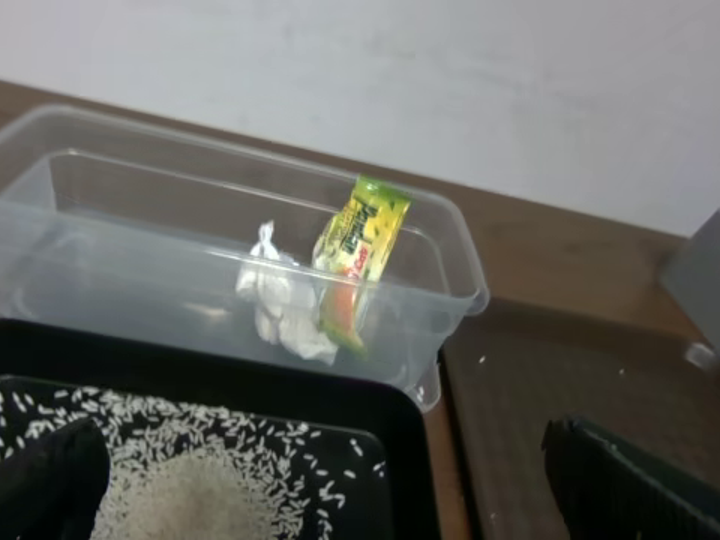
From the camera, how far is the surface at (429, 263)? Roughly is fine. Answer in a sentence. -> The range from the camera to the surface at (429, 263) is 15 inches.
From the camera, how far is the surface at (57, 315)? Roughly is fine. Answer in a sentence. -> The estimated depth of the surface at (57, 315) from the camera is 12 inches.
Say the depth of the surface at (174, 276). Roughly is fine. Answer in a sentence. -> The z-distance from the camera to the surface at (174, 276) is 11 inches.
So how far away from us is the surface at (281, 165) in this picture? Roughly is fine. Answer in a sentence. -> The surface at (281, 165) appears at a camera distance of 14 inches.
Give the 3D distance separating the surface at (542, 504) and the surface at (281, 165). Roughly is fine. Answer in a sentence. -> As the crow flies, the surface at (542, 504) to the surface at (281, 165) is 11 inches.
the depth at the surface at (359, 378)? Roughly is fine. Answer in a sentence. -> The camera is separated from the surface at (359, 378) by 12 inches.
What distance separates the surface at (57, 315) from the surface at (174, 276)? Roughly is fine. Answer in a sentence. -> In the real scene, the surface at (57, 315) and the surface at (174, 276) are separated by 4 inches, point to point.
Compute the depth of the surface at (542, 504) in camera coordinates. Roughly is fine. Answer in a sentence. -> The surface at (542, 504) has a depth from the camera of 12 inches.
